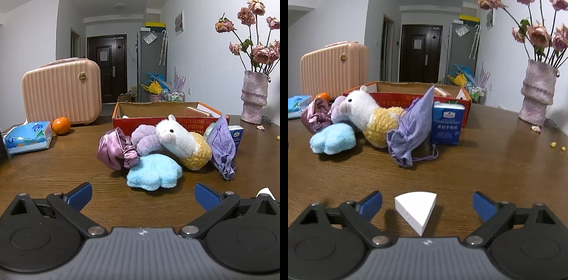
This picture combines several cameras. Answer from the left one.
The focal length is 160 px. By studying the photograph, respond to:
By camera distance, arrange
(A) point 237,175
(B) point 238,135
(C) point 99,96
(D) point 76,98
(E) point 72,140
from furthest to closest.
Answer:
(C) point 99,96, (D) point 76,98, (E) point 72,140, (B) point 238,135, (A) point 237,175

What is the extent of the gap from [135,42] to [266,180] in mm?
4904

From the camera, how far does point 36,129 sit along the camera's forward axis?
0.38m

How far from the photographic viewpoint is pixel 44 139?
0.38m

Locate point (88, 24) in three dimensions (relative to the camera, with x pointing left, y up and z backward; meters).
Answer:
(1.534, 3.384, -3.681)

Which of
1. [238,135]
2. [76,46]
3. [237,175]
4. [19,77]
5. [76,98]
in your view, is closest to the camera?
[237,175]

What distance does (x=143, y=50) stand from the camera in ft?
8.94

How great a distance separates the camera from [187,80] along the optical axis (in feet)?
6.42

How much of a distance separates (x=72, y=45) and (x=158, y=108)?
3646mm

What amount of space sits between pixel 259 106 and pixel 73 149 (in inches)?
29.88

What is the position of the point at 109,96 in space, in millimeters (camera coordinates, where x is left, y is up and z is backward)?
(923, 1316, -4743)

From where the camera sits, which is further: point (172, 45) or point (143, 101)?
point (143, 101)

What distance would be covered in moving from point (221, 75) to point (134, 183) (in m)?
1.33

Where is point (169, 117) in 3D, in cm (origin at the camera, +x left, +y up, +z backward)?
(-5.5, 4.2, -29.6)

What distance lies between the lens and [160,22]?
9.643ft

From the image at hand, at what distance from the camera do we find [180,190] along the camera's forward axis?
0.839ft

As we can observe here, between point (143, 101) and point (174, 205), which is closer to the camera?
point (174, 205)

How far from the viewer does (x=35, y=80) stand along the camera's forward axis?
465mm

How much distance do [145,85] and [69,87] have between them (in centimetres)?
247.9

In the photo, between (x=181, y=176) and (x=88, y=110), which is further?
(x=88, y=110)

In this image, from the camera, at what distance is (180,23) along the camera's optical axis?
71.27 inches

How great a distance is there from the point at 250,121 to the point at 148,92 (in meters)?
2.48

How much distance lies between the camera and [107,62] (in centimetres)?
431.8
